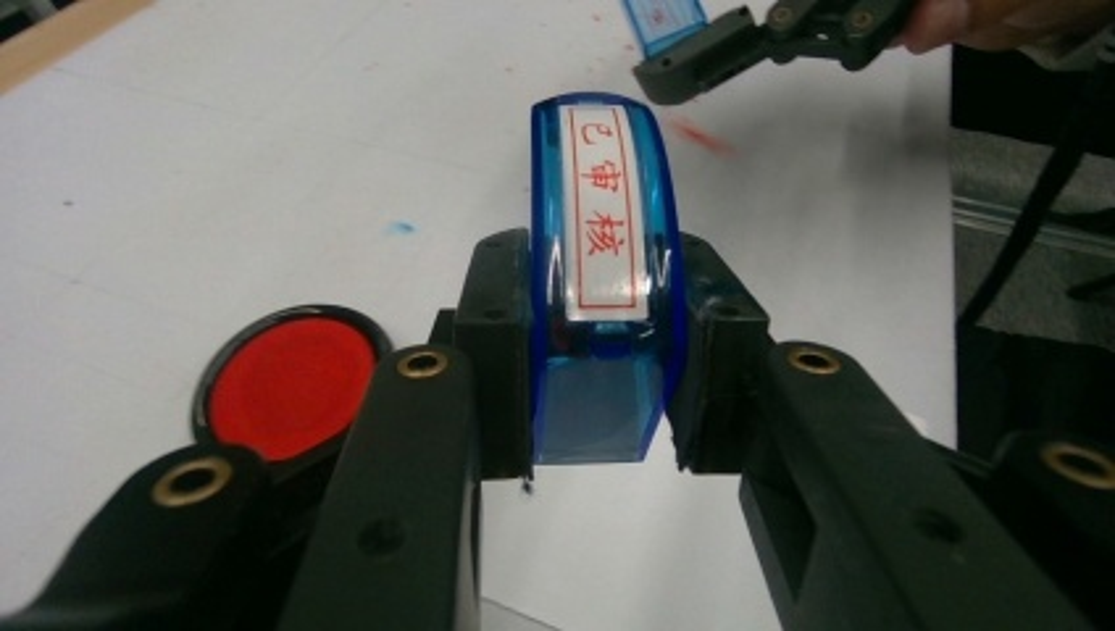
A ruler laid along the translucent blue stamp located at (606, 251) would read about 67 millimeters.
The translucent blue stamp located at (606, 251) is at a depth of 92 millimeters.
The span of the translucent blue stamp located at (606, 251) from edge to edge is 24 millimeters.
